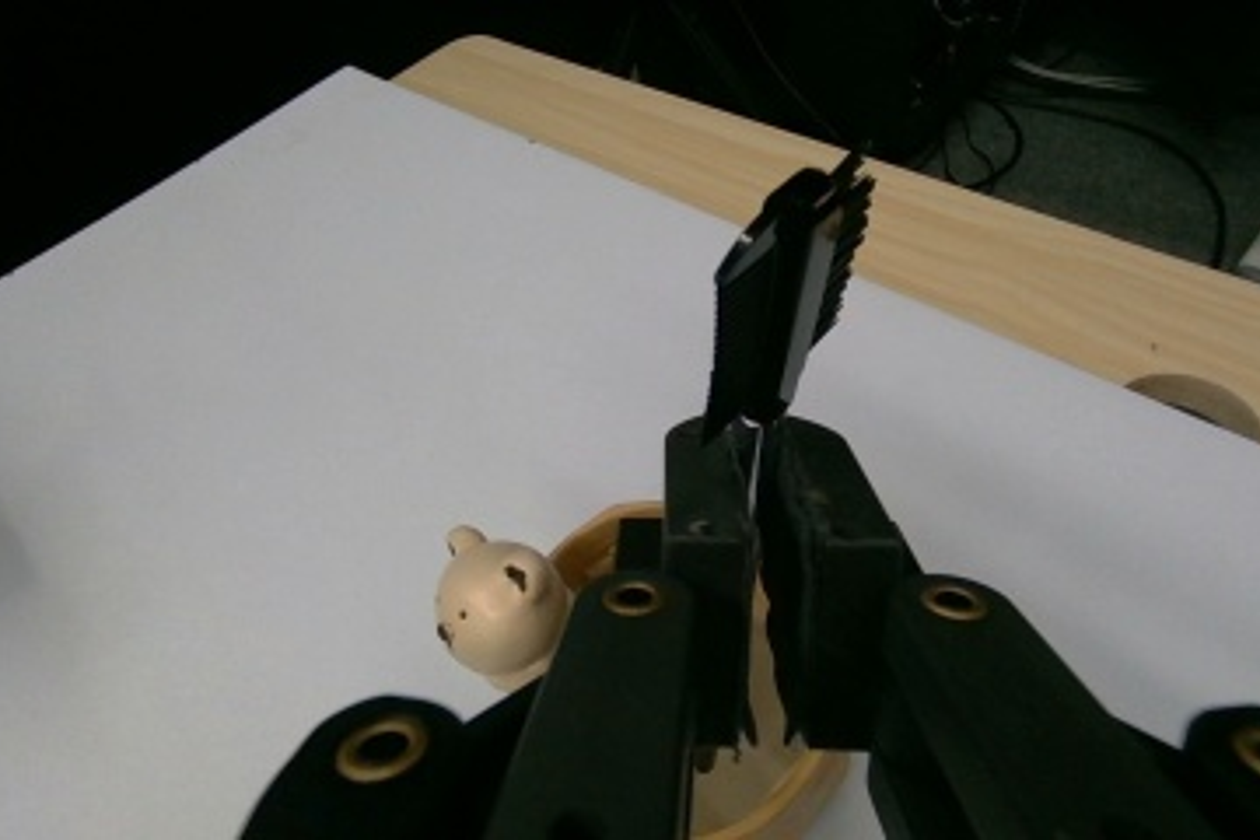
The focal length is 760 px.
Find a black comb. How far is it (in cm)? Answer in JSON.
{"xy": [782, 274], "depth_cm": 8.5}
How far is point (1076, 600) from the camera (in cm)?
22.3
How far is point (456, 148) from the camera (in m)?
0.44
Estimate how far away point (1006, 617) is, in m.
0.07
